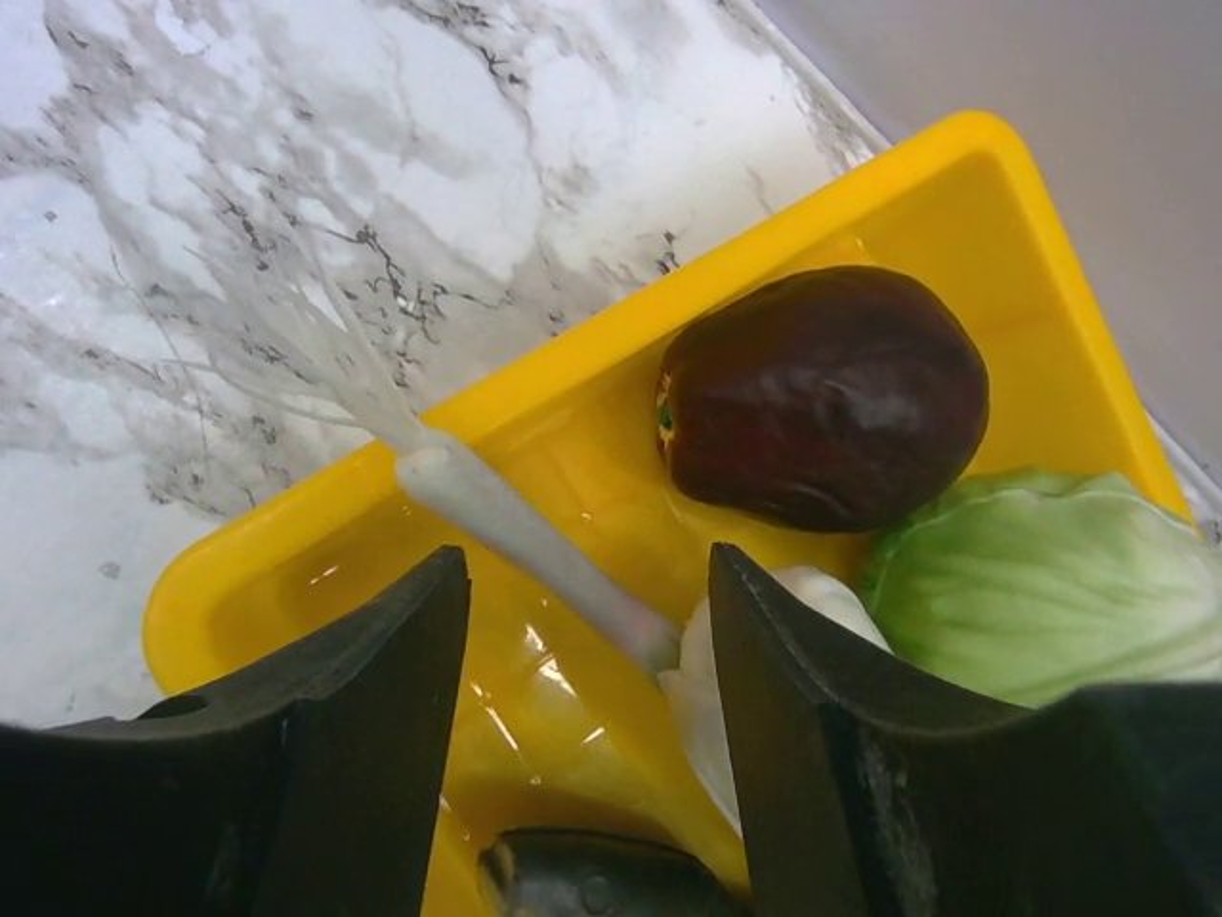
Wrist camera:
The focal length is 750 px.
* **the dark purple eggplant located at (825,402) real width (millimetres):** 84
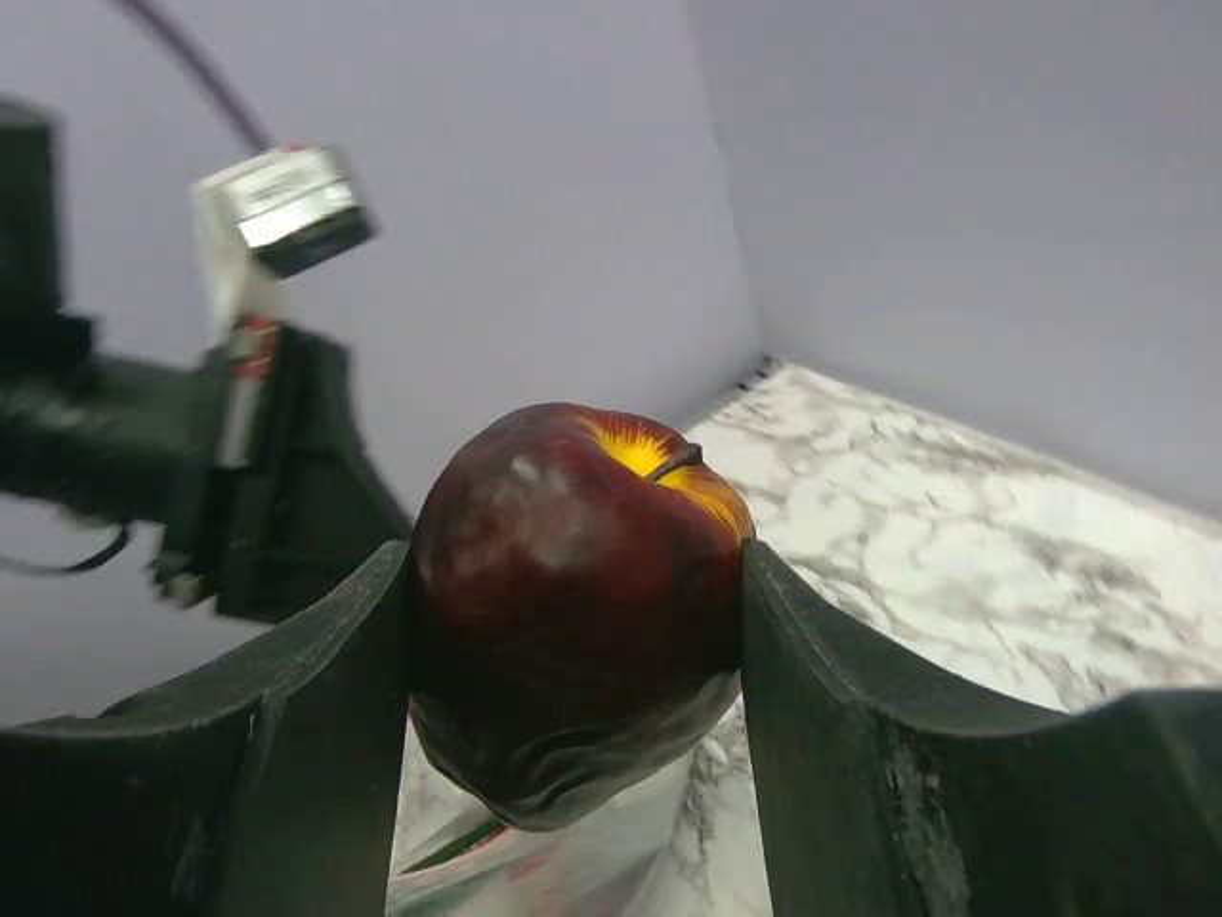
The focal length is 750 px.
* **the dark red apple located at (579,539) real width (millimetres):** 56
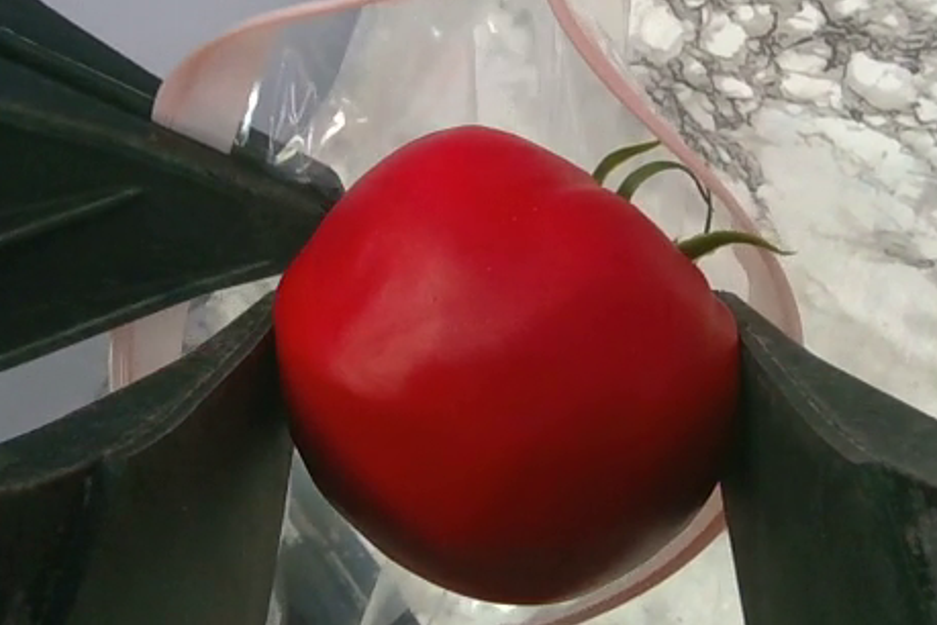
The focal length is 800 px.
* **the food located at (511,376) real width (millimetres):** 69
